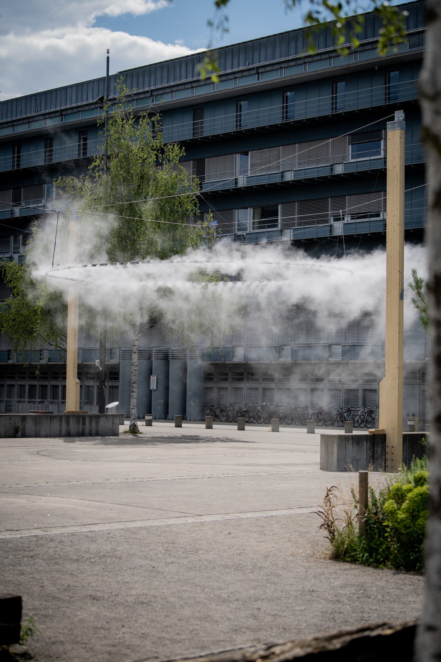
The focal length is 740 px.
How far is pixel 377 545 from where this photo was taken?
301 inches

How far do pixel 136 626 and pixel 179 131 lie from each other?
4592cm

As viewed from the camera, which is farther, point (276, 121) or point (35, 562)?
point (276, 121)

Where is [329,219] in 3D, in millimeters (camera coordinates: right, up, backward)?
(6217, 6372, -42219)

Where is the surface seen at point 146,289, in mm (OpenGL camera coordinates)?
(-3142, 1762, -31266)

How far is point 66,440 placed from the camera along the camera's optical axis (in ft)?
85.0

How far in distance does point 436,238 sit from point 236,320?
3243 centimetres

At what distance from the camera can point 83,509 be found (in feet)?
34.5

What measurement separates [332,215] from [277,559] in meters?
36.3

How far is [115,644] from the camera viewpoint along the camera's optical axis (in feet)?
15.6

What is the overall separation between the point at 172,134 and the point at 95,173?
15537 millimetres

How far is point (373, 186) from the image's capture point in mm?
41031

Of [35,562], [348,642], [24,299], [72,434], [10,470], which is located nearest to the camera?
[348,642]

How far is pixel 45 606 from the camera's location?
562 centimetres

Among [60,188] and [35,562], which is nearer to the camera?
[35,562]

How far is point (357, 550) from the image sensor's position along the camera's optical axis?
772 centimetres

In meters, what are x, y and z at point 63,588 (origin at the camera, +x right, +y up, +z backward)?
(-1.31, -2.15, -6.20)

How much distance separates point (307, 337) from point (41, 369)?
21724 mm

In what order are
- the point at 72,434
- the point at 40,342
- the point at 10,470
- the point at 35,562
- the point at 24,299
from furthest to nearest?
the point at 40,342, the point at 24,299, the point at 72,434, the point at 10,470, the point at 35,562

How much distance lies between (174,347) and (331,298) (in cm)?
1101

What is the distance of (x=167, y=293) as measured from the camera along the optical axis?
31062mm

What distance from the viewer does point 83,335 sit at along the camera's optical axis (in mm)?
50812

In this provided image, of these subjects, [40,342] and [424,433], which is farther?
[40,342]
